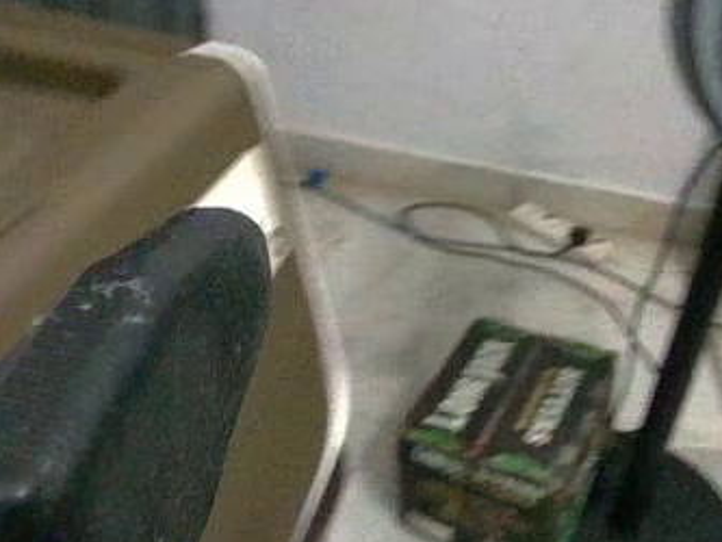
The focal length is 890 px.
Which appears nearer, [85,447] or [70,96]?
[85,447]

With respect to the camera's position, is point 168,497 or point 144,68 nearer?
point 168,497

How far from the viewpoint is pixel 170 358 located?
0.248 feet

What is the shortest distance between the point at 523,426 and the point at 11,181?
727 mm

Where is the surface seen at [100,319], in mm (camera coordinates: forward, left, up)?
(73, 20, -4)

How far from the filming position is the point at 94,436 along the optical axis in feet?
0.21

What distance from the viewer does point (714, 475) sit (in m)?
1.07

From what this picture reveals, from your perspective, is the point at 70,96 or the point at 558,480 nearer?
the point at 70,96

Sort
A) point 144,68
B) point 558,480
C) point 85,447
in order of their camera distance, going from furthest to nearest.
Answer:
point 558,480 > point 144,68 > point 85,447

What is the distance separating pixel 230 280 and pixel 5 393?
2.9 centimetres

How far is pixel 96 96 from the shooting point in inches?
13.64

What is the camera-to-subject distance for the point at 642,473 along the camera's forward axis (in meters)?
0.93

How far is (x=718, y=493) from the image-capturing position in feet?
3.38

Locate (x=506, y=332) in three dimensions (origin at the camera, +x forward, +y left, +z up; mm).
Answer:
(1056, -175, -74)

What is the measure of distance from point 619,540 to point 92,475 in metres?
1.00

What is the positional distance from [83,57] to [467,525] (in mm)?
728

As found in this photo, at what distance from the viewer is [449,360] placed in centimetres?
102.3

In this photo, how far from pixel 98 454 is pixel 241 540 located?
29.9 cm

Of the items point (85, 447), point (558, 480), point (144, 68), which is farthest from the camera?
point (558, 480)

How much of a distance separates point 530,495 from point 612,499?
0.518ft

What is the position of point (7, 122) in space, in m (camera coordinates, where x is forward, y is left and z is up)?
(0.331, 0.124, 0.053)

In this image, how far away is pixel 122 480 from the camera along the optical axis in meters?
0.07

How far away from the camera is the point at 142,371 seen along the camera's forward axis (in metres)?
0.07
